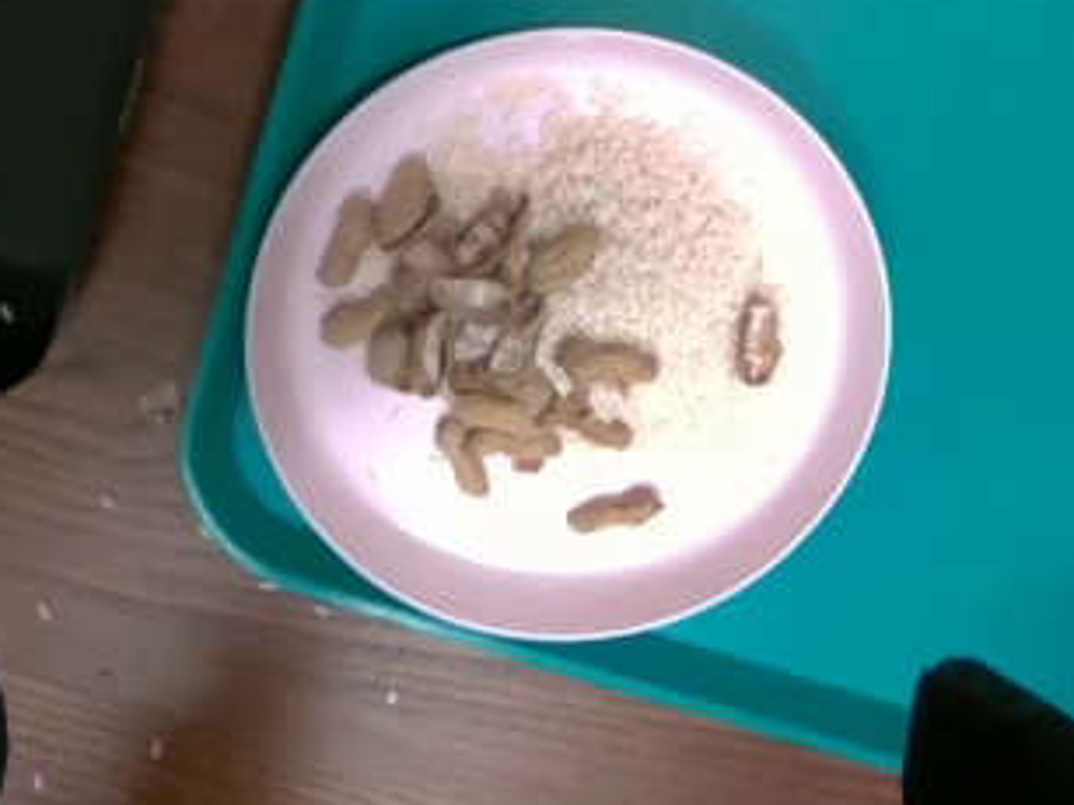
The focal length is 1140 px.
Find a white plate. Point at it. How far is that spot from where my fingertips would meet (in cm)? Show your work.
Where the fingertips would meet: pixel (448, 703), depth ≈ 9.5 cm
White plate: pixel (481, 558), depth ≈ 36.4 cm
Forward = object depth − fingertip depth = 36.4 − 9.5 = 26.9 cm
Right of the fingertips ≈ 0.8 cm
Down from the fingertips ≈ 4.9 cm
Total distance = √(forward² + right² + down²) = √(26.9² + 0.8² + 4.9²) = 27.4 cm
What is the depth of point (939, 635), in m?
0.377
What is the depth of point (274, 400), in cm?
34.1
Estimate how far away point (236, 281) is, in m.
0.339
